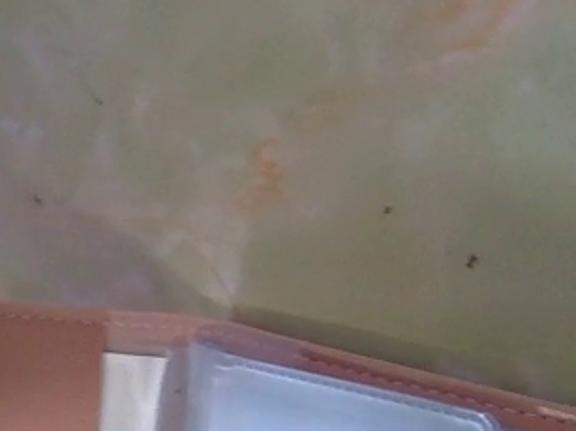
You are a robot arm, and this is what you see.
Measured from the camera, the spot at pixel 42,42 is 17.5 cm away.
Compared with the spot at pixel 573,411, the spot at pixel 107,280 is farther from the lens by 5.2 cm.
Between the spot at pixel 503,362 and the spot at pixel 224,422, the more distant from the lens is the spot at pixel 224,422.
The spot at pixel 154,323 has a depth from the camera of 15.4 cm.
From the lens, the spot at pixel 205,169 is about 14.9 cm away.
